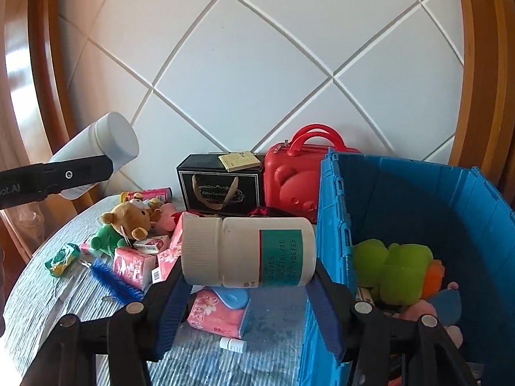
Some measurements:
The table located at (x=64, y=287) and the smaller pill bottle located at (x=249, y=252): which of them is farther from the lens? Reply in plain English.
Measured from the camera, the farther of the table located at (x=64, y=287) and the smaller pill bottle located at (x=249, y=252) is the table.

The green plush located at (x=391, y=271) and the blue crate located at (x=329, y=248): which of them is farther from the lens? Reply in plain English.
Measured from the camera, the farther of the green plush located at (x=391, y=271) and the blue crate located at (x=329, y=248) is the green plush.

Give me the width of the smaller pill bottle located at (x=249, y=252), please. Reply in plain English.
A gripper closing on the smaller pill bottle located at (x=249, y=252) needs an opening of about 3.2 centimetres.

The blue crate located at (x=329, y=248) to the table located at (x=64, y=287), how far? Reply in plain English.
The 3D distance between the blue crate located at (x=329, y=248) and the table located at (x=64, y=287) comes to 75.3 centimetres.

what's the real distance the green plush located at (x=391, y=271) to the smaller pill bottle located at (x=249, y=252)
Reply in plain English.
From the green plush located at (x=391, y=271) to the smaller pill bottle located at (x=249, y=252) it is 43.1 centimetres.

